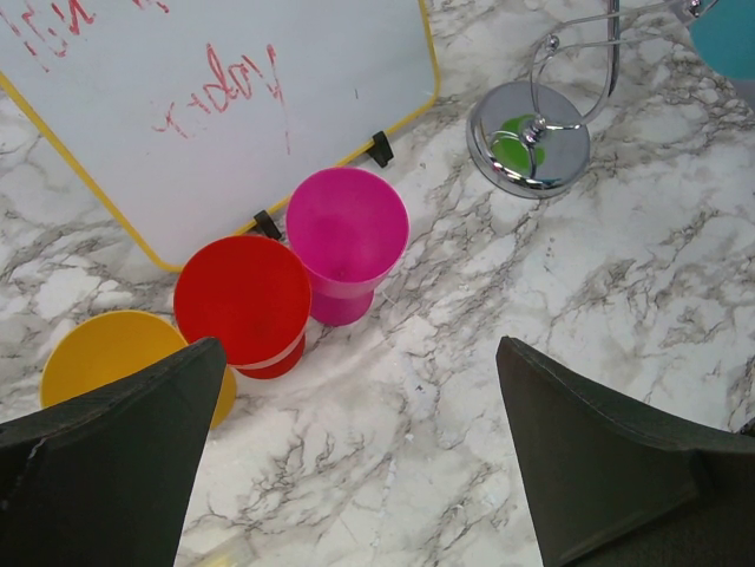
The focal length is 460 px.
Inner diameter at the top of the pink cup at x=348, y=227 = 7.8 centimeters
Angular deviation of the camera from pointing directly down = 18°
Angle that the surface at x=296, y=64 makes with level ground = 51°
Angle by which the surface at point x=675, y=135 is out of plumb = 90°
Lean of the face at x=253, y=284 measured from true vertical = 16°
